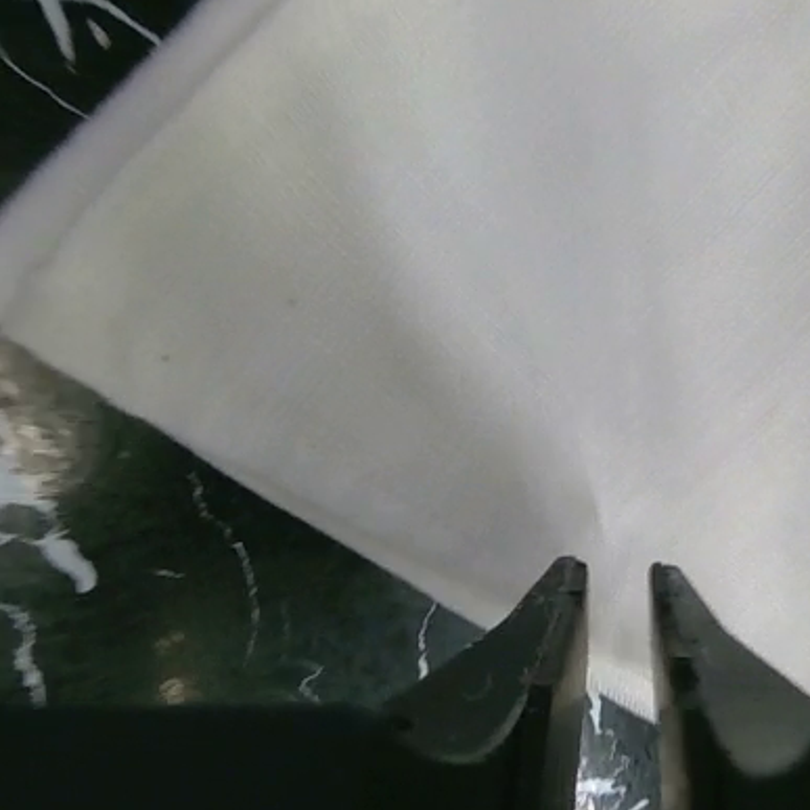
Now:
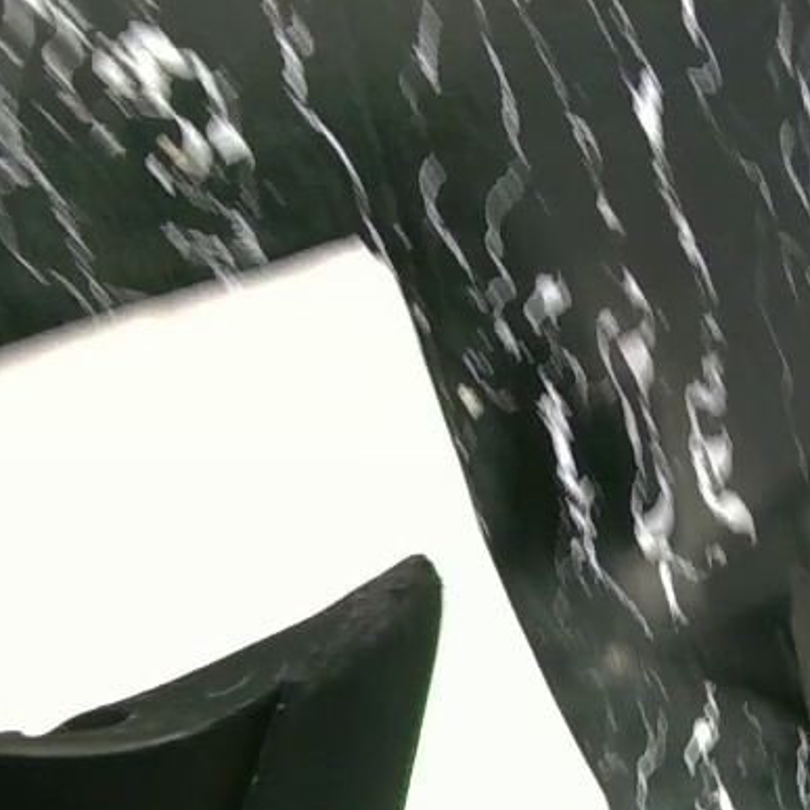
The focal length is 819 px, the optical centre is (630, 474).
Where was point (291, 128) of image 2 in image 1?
out of view
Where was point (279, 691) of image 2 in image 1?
on the gripper
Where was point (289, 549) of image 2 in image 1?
[394, 153]
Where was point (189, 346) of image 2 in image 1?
out of view
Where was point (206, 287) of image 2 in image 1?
out of view
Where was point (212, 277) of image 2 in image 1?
out of view
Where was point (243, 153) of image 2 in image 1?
out of view
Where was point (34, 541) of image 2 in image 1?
out of view
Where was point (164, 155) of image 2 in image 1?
out of view
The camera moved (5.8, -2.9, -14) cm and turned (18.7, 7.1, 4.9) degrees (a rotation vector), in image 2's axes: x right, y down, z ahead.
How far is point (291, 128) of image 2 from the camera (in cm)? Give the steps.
Same point in image 1: out of view, so can't triangulate
Depth ≈ 27.6 cm
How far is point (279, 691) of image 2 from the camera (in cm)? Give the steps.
Same point in image 1: it moves with the camera, so can't triangulate
Depth ≈ 8.3 cm
